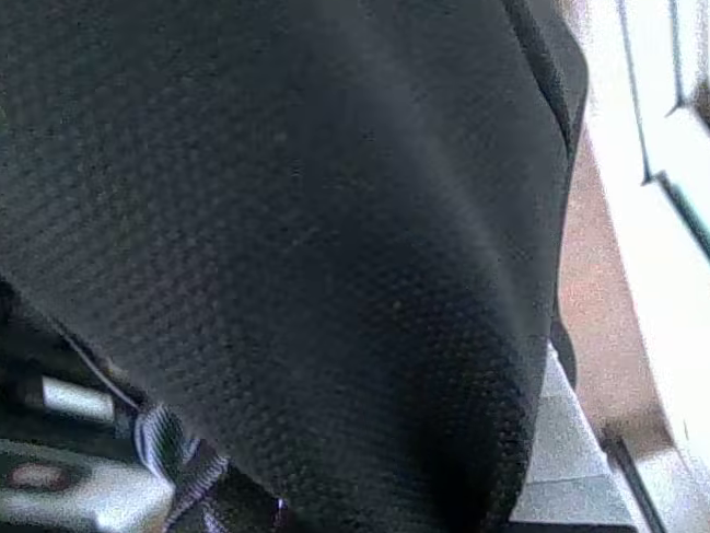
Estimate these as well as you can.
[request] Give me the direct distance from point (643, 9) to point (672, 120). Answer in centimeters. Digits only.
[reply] 12.6
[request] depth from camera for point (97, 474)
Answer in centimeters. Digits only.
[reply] 57.0
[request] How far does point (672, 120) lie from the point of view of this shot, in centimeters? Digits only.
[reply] 66.6
